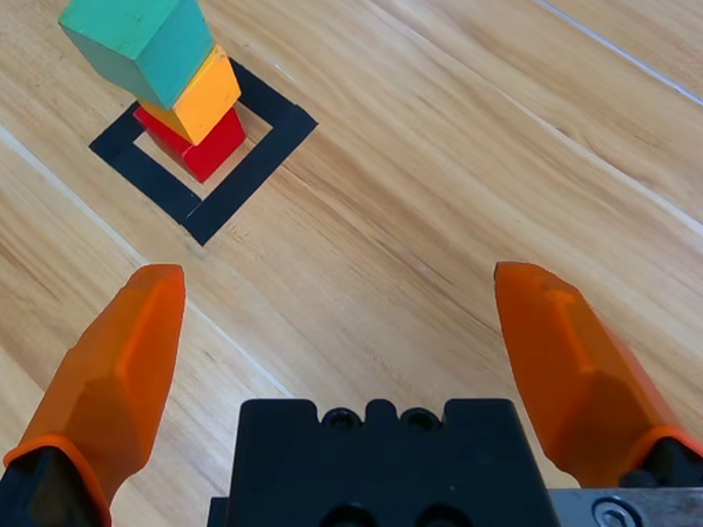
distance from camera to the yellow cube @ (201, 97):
257 millimetres
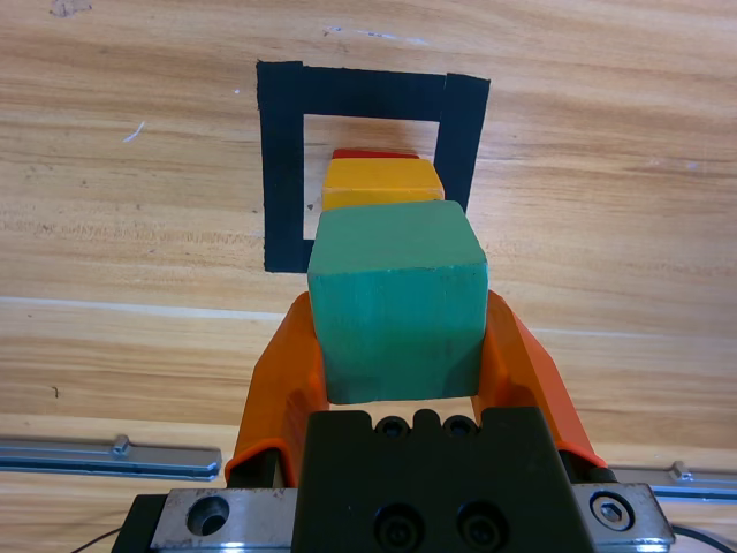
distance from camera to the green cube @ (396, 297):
106 millimetres
